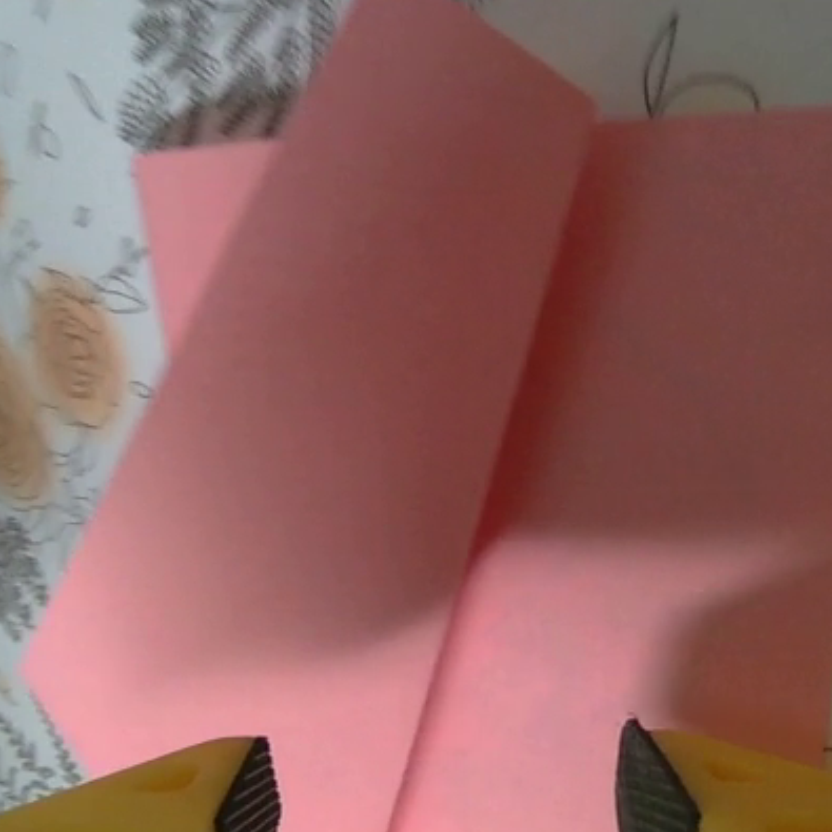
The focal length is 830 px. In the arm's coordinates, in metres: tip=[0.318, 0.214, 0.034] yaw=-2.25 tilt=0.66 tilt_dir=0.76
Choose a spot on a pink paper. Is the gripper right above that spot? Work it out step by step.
Pink paper: at (656, 582)
Spot straight below the gripper: (545, 679)
Offset right in the picture ~ 0.014 m
Offset up in the picture ~ 0.019 m
Picture right, in the arm's axes = (cos(yaw), sin(yaw)) = (cos(-2.25), sin(-2.25)) = (-0.628, -0.778)
Picture up, in the arm's axes = (-sin(yaw), cos(yaw)) = (0.778, -0.628)
Move = offset right * picture right + offset up * picture up = 0.014 * (-0.628, -0.778) + 0.019 * (0.778, -0.628) = (0.006, -0.023) m
New position = tip + move = (0.318, 0.214) + (0.006, -0.023) = (0.324, 0.191) m
Distance to move = sqrt(0.006**2 + (-0.023)**2) = 0.024 m
Lined up (within 0.02 m)? 0.024 >= 0.02, so no
